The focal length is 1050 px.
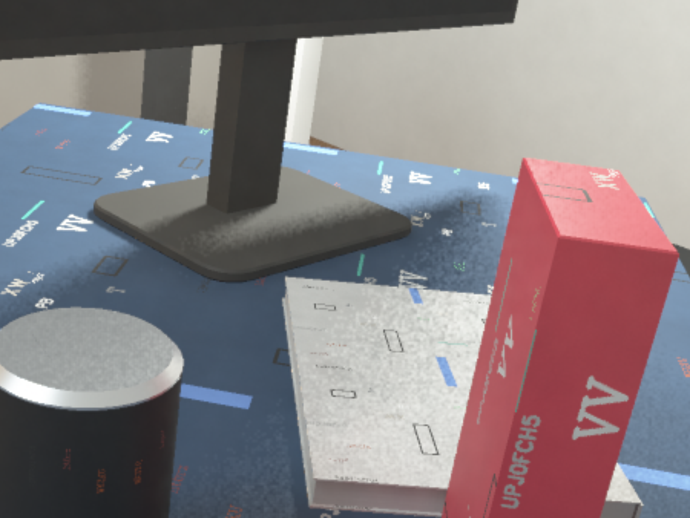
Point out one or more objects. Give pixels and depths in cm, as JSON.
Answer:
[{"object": "box", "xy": [549, 405], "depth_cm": 37.5}, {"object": "can", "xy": [75, 469], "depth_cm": 35.7}]

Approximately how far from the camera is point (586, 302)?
1.182 feet

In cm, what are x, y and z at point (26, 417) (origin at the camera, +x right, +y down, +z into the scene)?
(-10.9, 5.4, 35.1)

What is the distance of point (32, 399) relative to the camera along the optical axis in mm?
348

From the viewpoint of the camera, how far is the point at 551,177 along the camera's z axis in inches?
16.32

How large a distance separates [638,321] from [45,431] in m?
0.205

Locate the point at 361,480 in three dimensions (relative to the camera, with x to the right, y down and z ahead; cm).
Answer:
(0.8, 10.4, 49.3)

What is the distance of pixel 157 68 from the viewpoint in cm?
262.0

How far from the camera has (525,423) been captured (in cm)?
37.8

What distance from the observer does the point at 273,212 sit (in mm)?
837

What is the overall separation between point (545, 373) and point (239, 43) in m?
0.472

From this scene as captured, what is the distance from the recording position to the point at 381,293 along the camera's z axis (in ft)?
2.300

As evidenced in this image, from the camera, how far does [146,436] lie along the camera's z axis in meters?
0.367
